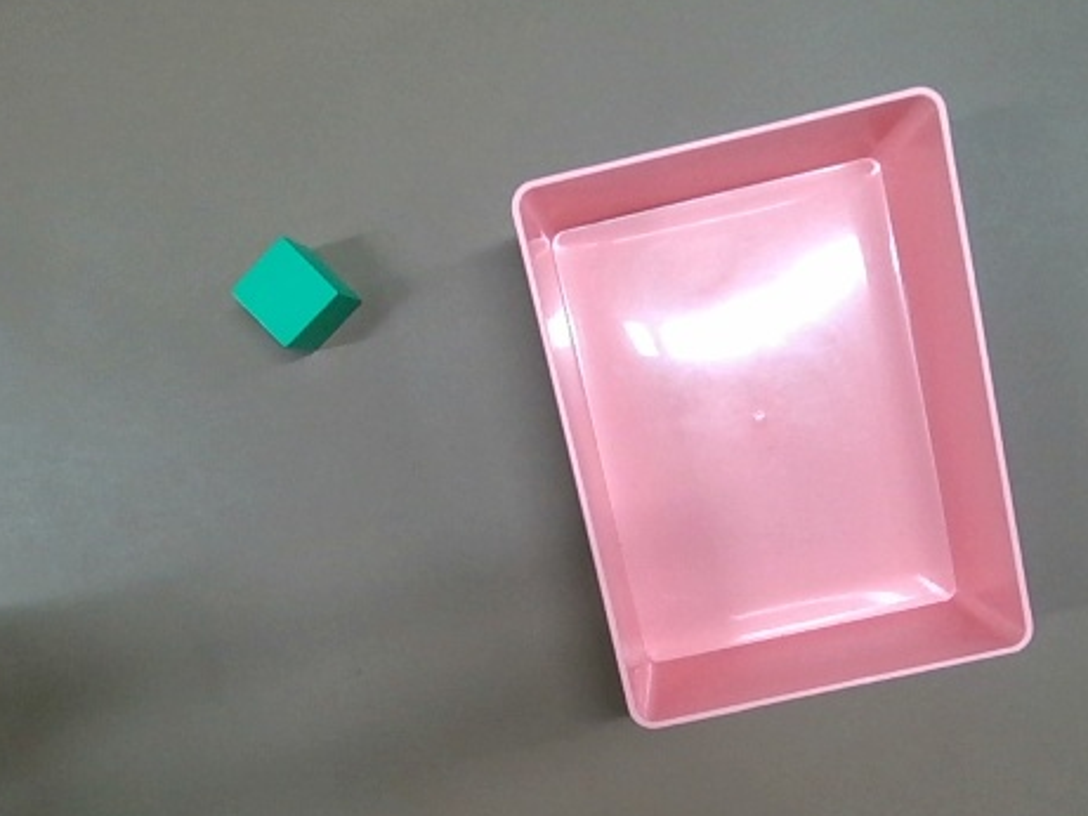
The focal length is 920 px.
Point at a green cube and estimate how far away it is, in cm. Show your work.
Location: (293, 293)
Edges: (259, 259), (331, 331)
Size in the image = √((331 - 259)² + (331 - 259)²) = 102 px
Physical size ≈ 6.0 cm
Distance = focal length · physical size / size in the image = 920 · 6.0 / 102 = 54.1 cm
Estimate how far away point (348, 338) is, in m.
0.618
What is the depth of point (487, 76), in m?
0.589
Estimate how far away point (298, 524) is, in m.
0.639
